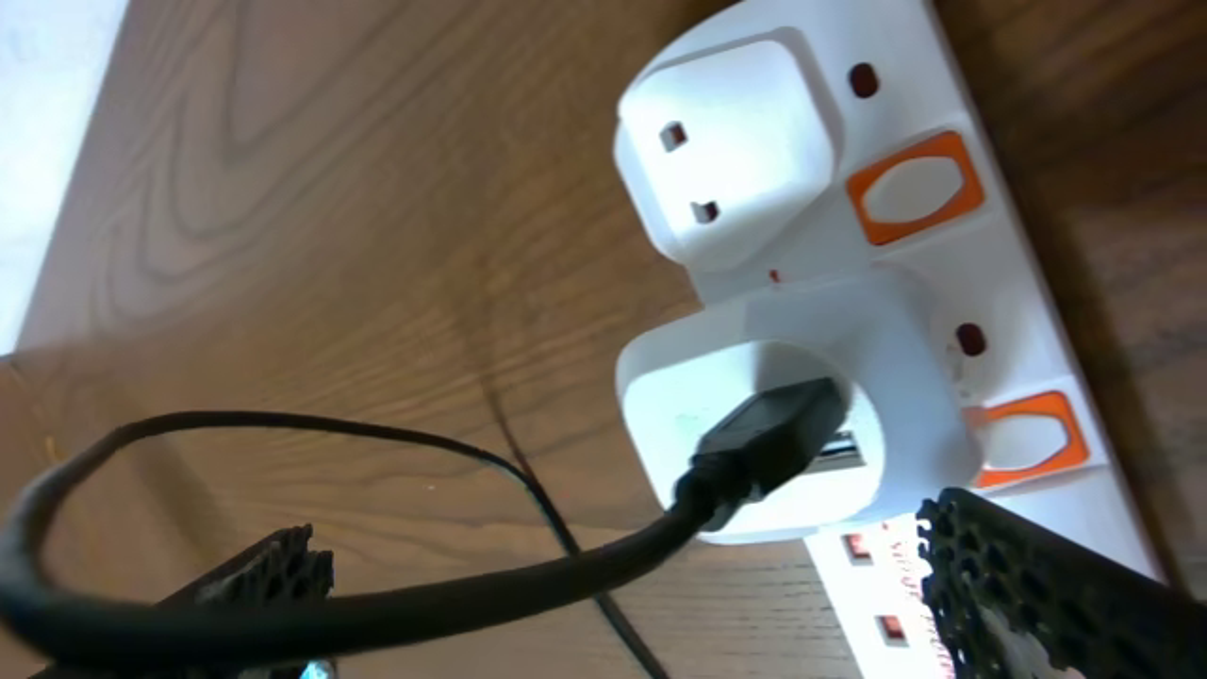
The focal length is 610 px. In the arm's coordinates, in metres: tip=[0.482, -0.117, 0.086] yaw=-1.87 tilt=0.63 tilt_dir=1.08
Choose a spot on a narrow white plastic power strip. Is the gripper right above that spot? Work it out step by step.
Narrow white plastic power strip: at (915, 166)
Spot straight below the gripper: (707, 462)
Error right in the image ≈ 0.024 m
Error up in the image ≈ 0.058 m
Image right, in the arm's axes = (cos(yaw), sin(yaw)) = (cos(-1.87), sin(-1.87)) = (-0.295, -0.956)
Image up, in the arm's axes = (-sin(yaw), cos(yaw)) = (0.956, -0.295)
Move = error right × image right + error up × image up = 0.024 × (-0.295, -0.956) + 0.058 × (0.956, -0.295) = (0.048, -0.040) m
Target = tip + move = (0.482, -0.117) + (0.048, -0.040) = (0.530, -0.157) m
Distance to move = √(0.048² + (-0.040)²) = 0.062 m
Lined up (within 0.02 m)? 0.062 ≥ 0.02, so no
